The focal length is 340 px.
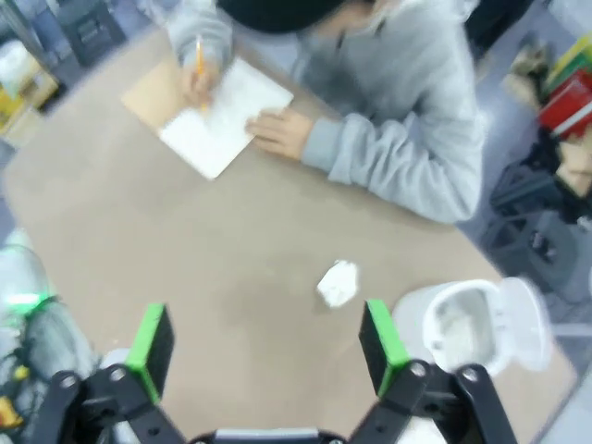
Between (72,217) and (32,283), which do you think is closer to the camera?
(72,217)

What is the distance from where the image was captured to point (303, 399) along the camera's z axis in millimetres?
475

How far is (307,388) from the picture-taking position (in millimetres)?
478

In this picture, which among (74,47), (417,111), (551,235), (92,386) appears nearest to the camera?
(92,386)

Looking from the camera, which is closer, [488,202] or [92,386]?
[92,386]

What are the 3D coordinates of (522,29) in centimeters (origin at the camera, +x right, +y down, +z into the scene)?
(173.2, -154.1, 183.0)

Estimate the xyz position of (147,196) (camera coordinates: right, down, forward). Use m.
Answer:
(-0.255, -0.057, 0.538)

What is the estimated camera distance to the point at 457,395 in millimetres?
91

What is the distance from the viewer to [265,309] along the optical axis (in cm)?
50.4

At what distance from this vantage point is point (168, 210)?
1.752 ft

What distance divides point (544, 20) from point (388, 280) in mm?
3051

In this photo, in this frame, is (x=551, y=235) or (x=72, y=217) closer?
(x=72, y=217)

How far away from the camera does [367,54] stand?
499 mm

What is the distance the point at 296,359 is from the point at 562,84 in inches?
83.92

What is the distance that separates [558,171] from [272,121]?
3.909ft

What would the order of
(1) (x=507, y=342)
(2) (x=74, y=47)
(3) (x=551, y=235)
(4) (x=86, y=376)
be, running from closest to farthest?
1. (1) (x=507, y=342)
2. (4) (x=86, y=376)
3. (3) (x=551, y=235)
4. (2) (x=74, y=47)

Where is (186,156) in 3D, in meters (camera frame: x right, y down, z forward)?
(-0.190, -0.126, 0.553)

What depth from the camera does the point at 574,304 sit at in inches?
54.47

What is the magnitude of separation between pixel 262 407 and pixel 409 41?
23.72 inches

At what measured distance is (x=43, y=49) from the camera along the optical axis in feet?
5.125

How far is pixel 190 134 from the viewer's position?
0.561m

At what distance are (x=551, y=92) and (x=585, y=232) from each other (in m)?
0.896

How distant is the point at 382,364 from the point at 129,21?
2.330 metres
